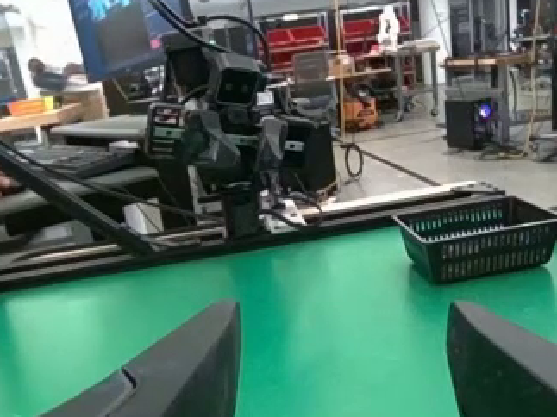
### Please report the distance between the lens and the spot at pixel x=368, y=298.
58.8 cm

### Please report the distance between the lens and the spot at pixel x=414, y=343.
49.3 cm

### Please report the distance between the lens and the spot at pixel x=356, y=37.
520.3 cm

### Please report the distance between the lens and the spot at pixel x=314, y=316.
56.8 cm

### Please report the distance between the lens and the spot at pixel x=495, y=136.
446.9 cm

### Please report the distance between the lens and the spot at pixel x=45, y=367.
53.4 cm

